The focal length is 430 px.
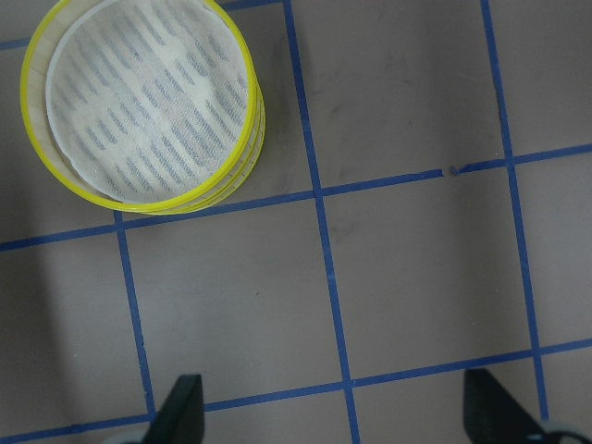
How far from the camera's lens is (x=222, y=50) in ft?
1.388

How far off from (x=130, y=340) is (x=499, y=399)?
494mm

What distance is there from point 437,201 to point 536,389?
0.268 m

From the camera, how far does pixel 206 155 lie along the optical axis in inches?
16.81

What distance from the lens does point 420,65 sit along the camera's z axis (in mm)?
516

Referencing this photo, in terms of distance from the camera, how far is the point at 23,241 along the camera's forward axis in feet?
1.706

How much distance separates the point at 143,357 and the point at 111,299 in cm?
8.2

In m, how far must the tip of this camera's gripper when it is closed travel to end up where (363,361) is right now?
0.393

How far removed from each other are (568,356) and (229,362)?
0.422 m

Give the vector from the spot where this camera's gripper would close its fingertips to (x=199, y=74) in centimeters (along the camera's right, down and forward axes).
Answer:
(-11.3, -20.5, 26.7)

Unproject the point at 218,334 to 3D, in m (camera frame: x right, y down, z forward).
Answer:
(-0.102, 0.142, 0.527)

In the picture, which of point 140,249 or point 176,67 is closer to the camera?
point 176,67

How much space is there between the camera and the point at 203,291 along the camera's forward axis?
524 mm

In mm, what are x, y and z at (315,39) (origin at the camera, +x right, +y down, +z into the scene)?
(17, -216, 513)

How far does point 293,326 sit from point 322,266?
81mm

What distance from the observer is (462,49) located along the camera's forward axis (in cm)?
51.5

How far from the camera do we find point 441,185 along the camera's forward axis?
1.713 ft

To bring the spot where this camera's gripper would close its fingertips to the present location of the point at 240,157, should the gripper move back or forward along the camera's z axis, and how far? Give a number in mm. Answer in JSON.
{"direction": "forward", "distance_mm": 242}

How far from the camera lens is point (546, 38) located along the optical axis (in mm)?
513

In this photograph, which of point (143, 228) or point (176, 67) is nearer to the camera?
point (176, 67)

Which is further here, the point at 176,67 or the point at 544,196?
the point at 544,196

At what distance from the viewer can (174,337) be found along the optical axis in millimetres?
526

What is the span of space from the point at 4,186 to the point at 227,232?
277mm

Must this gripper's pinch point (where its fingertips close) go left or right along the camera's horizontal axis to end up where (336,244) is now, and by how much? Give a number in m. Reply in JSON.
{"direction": "right", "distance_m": 0.032}

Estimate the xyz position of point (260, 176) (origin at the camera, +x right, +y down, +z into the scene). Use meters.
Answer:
(-0.050, -0.052, 0.519)
